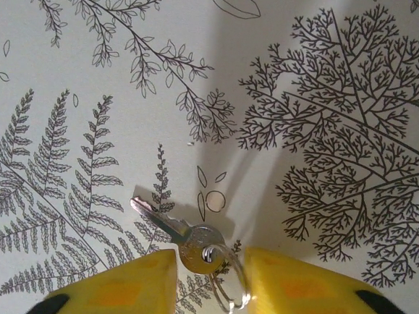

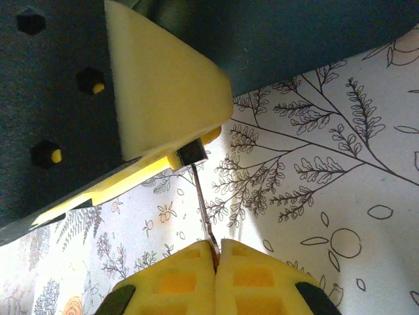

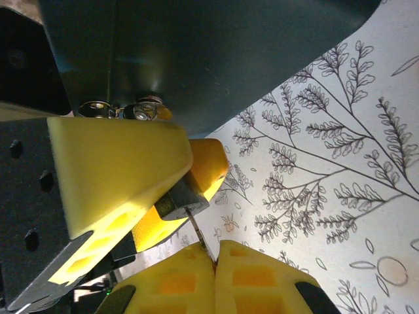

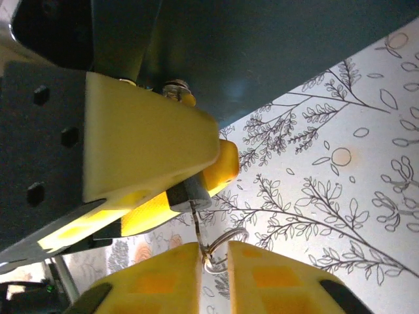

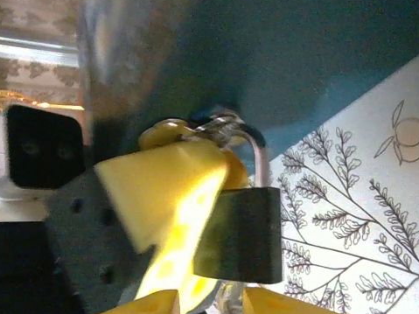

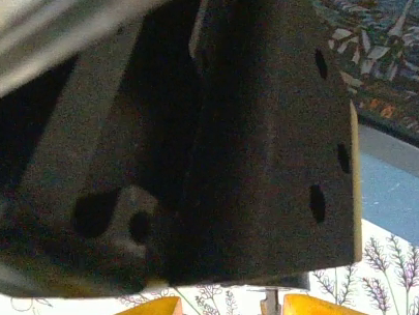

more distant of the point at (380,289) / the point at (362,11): The point at (380,289).
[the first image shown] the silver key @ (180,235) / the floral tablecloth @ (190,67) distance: 59mm.
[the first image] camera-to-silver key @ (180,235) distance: 100mm.
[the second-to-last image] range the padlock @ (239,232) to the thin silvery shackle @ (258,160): 23mm.
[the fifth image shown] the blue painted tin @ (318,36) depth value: 85mm.
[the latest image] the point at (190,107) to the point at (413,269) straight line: 166mm.
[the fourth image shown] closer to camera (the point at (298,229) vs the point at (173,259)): The point at (173,259).
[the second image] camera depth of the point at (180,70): 63mm.
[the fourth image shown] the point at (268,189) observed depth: 149mm.
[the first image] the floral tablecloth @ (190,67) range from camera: 99mm.
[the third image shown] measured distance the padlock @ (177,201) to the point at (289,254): 70mm.
